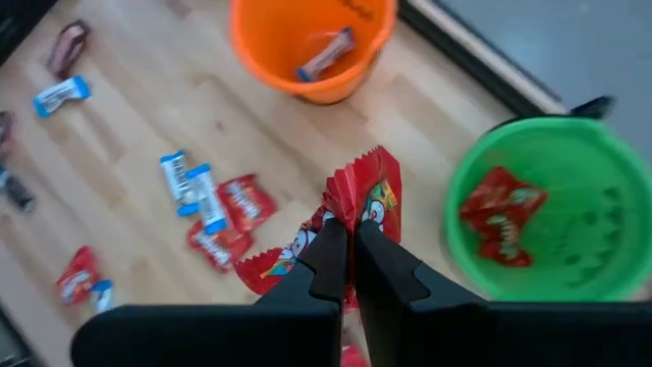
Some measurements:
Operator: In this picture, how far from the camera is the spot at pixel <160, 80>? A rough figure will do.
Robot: 50 cm.
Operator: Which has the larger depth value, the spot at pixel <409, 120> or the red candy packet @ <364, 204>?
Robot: The spot at pixel <409, 120>.
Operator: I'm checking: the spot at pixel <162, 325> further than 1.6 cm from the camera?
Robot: Yep.
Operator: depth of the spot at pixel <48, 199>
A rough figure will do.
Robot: 52 cm.
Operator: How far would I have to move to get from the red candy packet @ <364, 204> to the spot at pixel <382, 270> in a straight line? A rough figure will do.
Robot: 4 cm.
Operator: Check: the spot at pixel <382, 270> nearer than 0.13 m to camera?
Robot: Yep.
